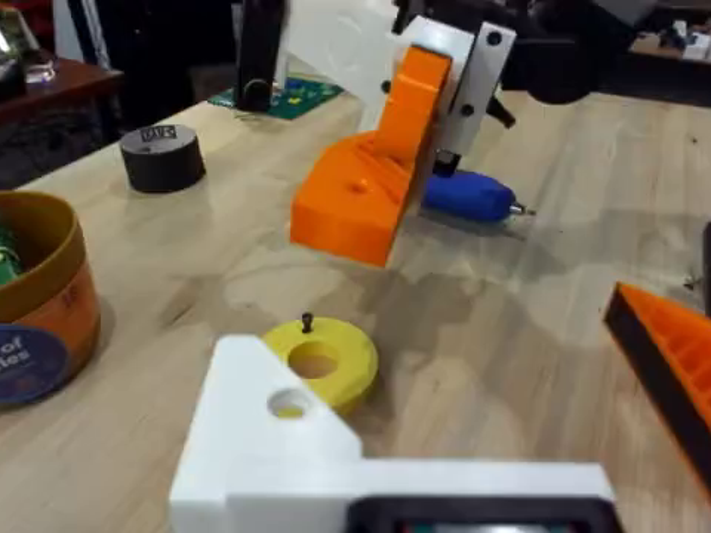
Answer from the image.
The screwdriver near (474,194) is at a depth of 53 centimeters.
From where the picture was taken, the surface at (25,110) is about 120 centimeters away.
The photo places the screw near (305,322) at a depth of 39 centimeters.
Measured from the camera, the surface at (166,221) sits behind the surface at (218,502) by 44 centimeters.
